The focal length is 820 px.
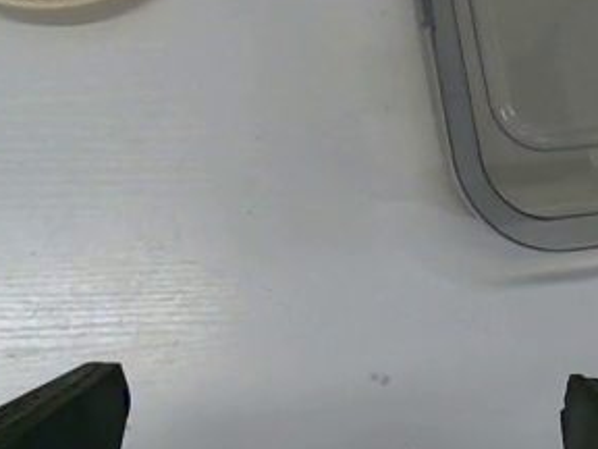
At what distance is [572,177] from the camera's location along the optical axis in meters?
0.407

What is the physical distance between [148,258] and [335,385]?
4.02 inches

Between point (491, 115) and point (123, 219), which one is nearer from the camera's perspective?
point (123, 219)

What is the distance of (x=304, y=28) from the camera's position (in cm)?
40.1

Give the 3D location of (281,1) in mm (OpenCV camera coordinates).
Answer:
(-7, -106, 402)

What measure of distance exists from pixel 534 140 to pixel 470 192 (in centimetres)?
12.1

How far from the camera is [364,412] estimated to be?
0.372 metres

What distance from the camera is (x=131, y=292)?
368 millimetres

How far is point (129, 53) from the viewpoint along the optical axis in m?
0.387

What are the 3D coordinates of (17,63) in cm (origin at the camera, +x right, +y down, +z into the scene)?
(-12.3, -7.0, 37.9)

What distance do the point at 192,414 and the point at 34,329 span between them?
0.253 ft

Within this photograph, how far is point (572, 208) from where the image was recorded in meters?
0.404

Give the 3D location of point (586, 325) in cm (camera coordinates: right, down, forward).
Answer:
(14.4, 5.0, 39.4)

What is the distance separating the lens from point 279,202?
15.12 inches

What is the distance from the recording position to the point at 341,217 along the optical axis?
1.269ft

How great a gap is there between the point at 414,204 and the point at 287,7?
4.40 inches

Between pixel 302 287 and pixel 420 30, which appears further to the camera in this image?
pixel 420 30

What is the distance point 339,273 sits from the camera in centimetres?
38.2

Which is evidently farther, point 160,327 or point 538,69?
point 538,69

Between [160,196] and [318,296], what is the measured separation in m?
0.084

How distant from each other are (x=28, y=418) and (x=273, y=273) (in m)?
0.264
